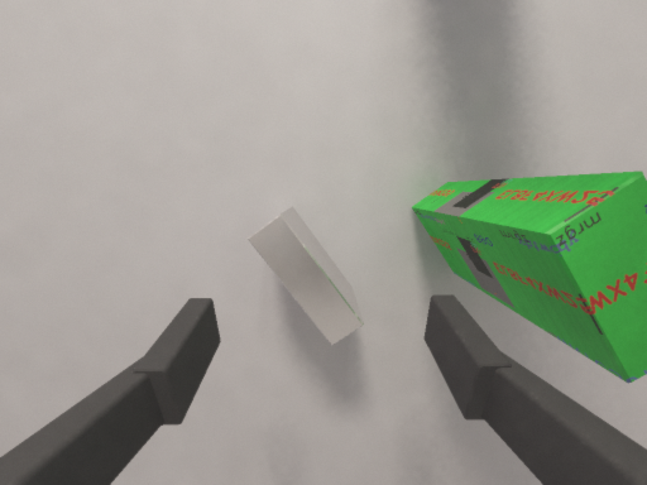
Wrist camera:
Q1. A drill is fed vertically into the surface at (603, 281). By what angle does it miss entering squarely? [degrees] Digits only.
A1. 0

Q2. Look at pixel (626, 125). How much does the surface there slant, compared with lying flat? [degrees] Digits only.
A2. 0

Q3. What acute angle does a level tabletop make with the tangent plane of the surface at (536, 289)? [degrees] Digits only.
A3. 90

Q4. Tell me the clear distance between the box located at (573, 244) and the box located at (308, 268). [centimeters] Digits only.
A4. 6.9

